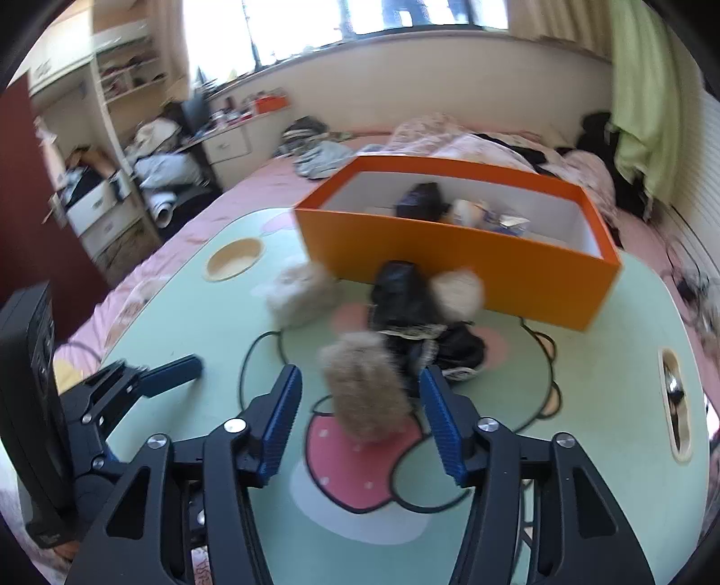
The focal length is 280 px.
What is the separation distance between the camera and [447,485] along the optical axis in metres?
0.11

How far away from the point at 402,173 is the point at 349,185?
56 mm

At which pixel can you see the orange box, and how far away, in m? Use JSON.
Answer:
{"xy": [450, 266], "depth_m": 0.172}

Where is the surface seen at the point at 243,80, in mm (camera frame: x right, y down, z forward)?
(-771, -1468, 1278)

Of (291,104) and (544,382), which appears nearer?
(544,382)

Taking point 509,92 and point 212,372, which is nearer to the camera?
point 212,372

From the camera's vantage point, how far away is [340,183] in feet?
0.83

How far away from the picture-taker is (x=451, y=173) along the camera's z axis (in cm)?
24.0

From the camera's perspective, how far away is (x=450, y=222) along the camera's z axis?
0.24 metres

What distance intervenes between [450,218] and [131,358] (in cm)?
34.7

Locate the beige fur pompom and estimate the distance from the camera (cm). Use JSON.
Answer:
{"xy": [367, 389], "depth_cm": 12.2}

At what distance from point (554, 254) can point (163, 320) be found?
13.32 inches

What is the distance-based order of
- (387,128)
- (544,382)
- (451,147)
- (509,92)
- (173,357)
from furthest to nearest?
(387,128) > (509,92) > (451,147) > (173,357) > (544,382)

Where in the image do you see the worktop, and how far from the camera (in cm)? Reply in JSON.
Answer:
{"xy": [171, 324], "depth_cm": 22.9}

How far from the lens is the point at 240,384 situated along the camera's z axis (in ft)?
0.57

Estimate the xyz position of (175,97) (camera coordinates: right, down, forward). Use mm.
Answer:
(-1318, -1467, 1237)

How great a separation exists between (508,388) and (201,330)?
24.2 cm

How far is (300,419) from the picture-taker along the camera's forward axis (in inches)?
5.97

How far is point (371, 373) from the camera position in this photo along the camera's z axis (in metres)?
0.12

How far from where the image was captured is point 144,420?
0.510 ft
